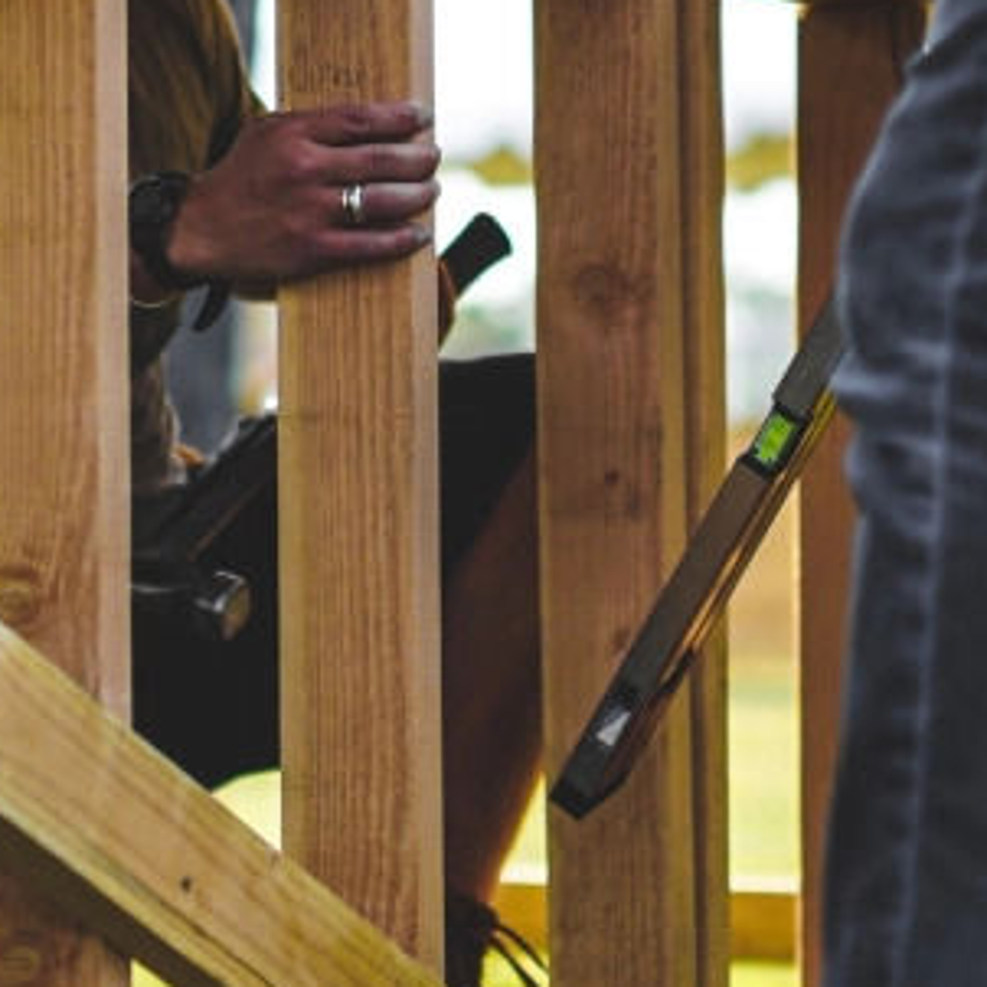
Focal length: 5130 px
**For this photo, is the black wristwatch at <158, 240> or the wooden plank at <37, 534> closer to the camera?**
the wooden plank

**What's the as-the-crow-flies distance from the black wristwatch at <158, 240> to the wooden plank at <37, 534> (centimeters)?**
~39.4 centimeters

